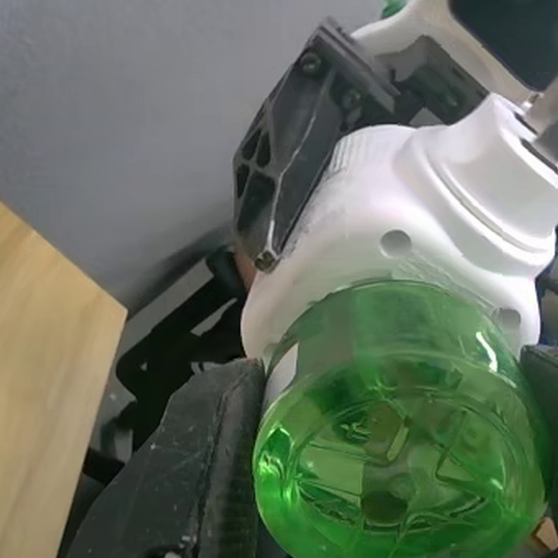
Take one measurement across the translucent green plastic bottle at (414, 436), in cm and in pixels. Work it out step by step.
Physical span: about 3.8 cm
Opposite edges: (259, 436), (544, 436)
Span in pixels = 544 - 259 = 285 px
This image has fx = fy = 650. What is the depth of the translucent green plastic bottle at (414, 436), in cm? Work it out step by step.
Distance = focal length * physical span / span in pixels = 650 * 3.8 / 285 = 8.7 cm
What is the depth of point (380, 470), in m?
0.090
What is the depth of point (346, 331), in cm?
9.1
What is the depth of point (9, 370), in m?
0.422
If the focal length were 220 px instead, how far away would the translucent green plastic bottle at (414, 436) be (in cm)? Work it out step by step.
Distance = focal length * physical span / span in pixels = 220 * 3.8 / 285 = 2.9 cm
